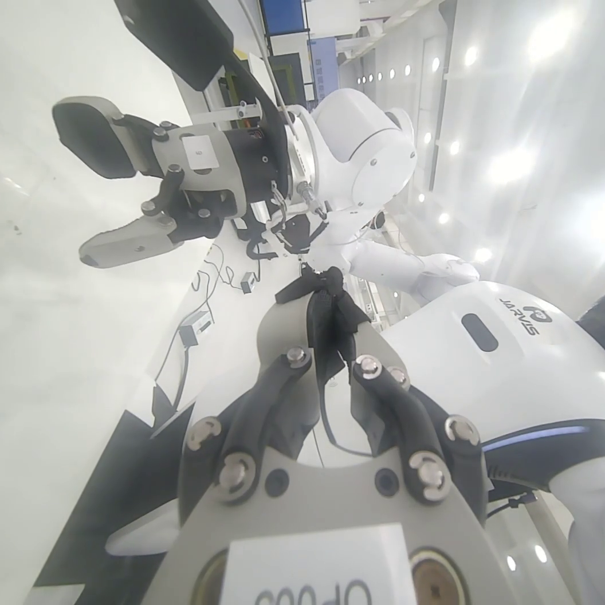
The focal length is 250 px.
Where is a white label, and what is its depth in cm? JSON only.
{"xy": [359, 566], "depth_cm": 4.7}
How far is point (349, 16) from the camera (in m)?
5.13
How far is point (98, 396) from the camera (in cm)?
29.1
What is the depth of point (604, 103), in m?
2.96
